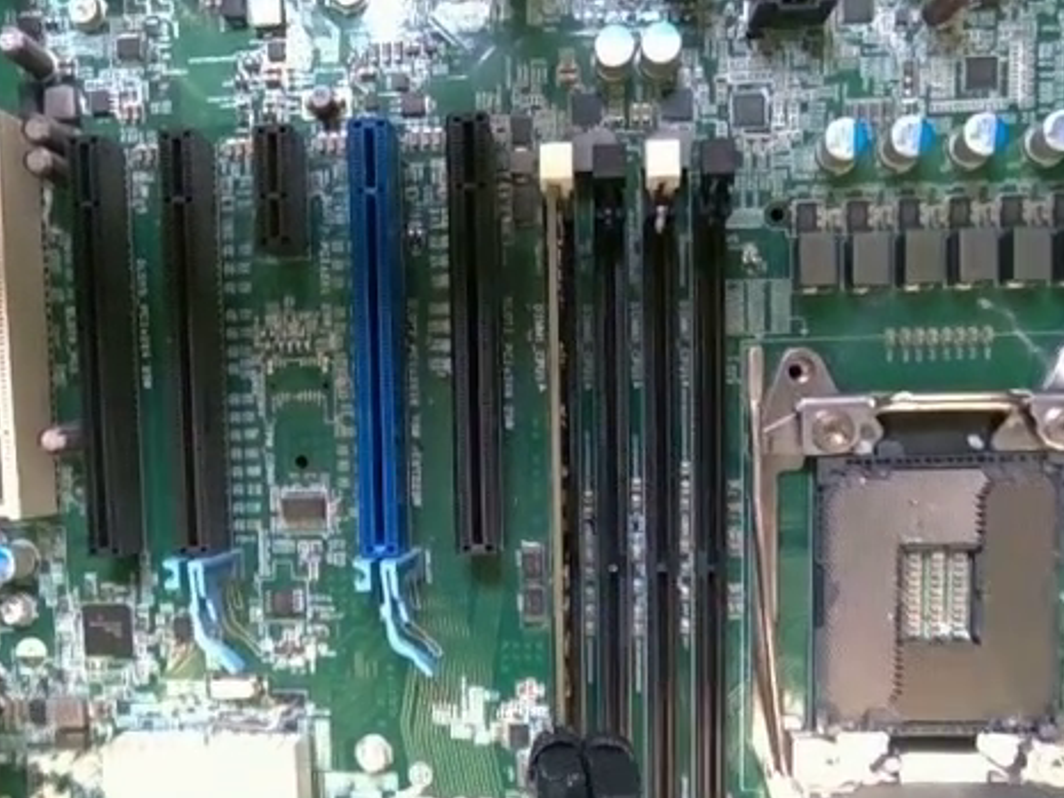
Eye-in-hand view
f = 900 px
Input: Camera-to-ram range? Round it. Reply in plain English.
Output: I'd say 0.19 m.
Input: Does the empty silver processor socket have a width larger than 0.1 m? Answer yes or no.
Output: No
